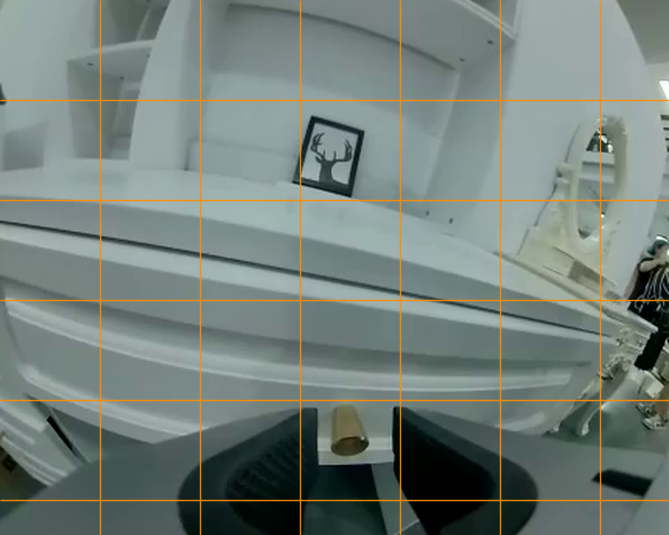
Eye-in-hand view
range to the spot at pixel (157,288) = 9.0 centimetres
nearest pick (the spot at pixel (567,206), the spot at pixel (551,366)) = the spot at pixel (551,366)
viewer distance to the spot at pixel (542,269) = 62.3 centimetres
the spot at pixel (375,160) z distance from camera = 66.5 centimetres
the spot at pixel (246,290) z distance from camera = 9.4 centimetres
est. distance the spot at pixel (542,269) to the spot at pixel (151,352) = 94.8 centimetres
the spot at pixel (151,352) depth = 10.1 centimetres
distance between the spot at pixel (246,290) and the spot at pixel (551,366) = 24.5 centimetres
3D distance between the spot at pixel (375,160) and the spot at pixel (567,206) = 86.4 centimetres
